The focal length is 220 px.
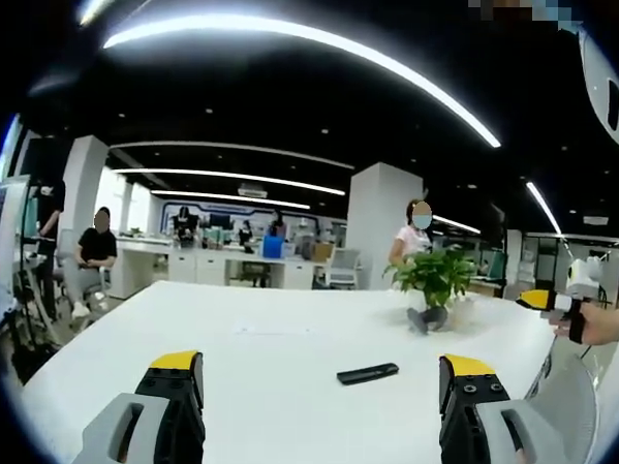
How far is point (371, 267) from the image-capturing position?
3.26 meters

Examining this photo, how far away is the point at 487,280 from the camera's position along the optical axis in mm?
1328

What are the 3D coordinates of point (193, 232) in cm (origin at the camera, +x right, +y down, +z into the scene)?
(-201.0, -2.9, 341.8)

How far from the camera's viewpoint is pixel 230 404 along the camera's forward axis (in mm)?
265

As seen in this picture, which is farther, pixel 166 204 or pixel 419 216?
pixel 166 204

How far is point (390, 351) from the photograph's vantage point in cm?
51.4

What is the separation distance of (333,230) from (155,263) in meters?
4.24

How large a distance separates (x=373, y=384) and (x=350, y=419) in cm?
12.2

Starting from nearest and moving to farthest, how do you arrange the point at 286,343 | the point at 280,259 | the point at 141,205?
the point at 286,343, the point at 280,259, the point at 141,205

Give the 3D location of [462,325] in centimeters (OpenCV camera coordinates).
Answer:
(58.2, 34.8, 62.8)

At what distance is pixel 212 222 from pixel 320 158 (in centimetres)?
313.6

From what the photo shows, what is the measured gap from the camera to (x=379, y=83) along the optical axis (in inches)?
64.28

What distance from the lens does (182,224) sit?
3.17 m

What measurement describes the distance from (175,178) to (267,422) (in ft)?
19.07

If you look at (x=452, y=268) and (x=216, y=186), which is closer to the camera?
(x=452, y=268)

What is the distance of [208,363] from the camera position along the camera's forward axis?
14.93 inches

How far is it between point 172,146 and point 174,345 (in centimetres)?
395.2

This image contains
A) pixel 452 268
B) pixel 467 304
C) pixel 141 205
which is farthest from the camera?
pixel 141 205

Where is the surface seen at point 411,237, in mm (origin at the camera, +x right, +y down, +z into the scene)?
(863, 35, 1709)

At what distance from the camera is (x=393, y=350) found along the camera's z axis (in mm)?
519

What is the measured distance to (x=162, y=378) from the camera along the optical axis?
64 millimetres

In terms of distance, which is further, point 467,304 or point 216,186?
point 216,186

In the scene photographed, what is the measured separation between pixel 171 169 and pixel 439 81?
16.951ft
